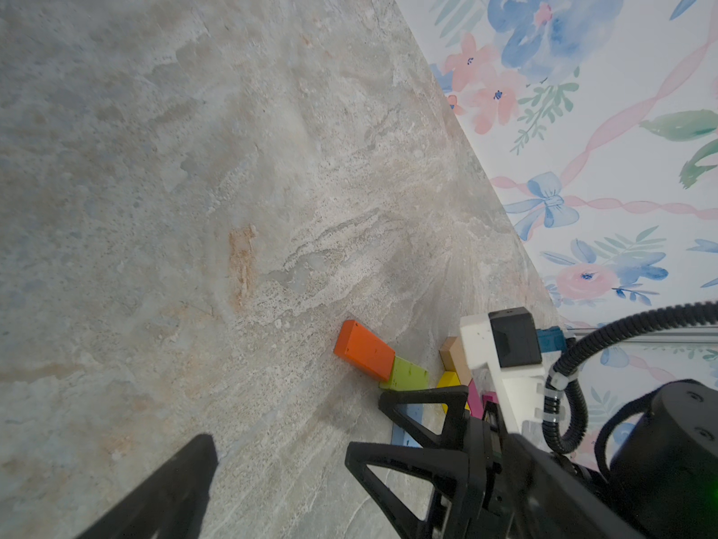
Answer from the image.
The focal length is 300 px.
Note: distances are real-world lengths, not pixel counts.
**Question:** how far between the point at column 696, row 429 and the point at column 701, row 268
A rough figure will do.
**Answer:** It's about 70 cm.

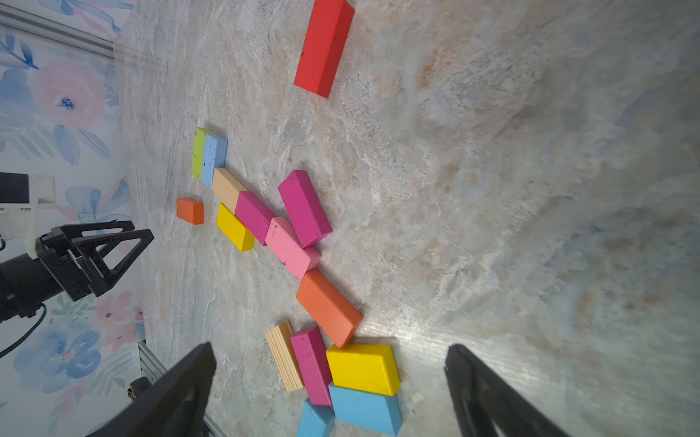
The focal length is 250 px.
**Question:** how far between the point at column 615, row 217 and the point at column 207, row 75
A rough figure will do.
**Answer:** It's about 41 cm.

